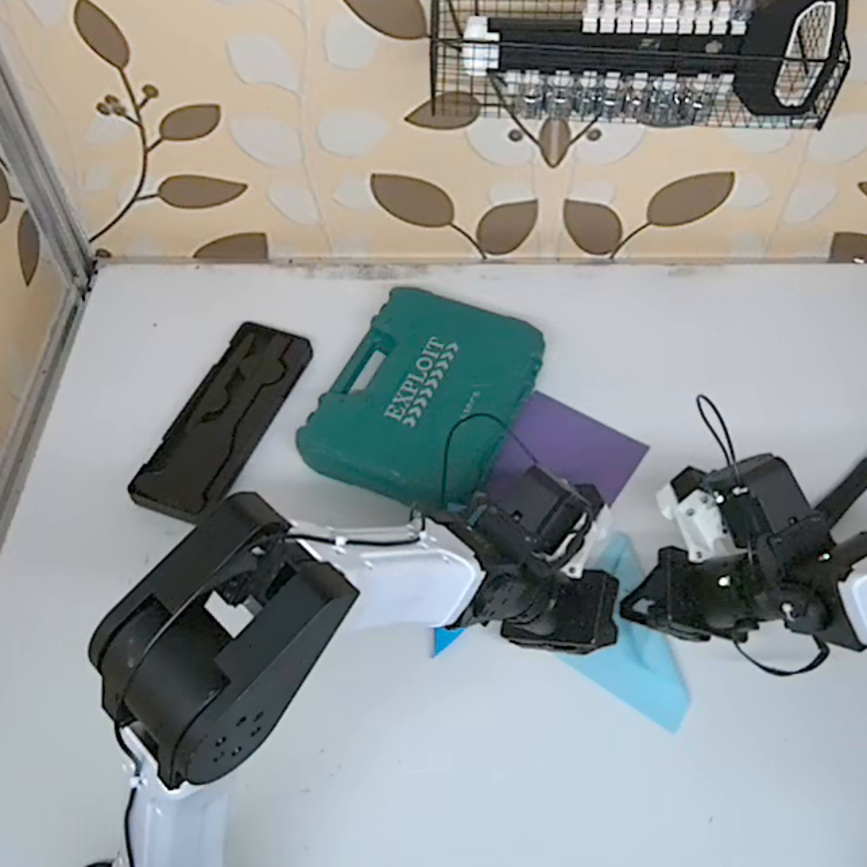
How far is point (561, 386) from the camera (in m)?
1.128
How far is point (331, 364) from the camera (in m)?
1.138
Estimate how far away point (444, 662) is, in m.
0.912
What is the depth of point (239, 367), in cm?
110.8
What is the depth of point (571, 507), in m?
0.781
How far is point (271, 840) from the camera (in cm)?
87.5
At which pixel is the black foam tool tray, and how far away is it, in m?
(204, 455), 1.037 m
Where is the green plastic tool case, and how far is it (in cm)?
(426, 406), 103.0 cm
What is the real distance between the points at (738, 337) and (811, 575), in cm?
54.2
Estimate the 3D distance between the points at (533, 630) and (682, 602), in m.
0.125
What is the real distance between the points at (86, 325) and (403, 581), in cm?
75.6
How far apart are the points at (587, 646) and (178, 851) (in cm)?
35.9
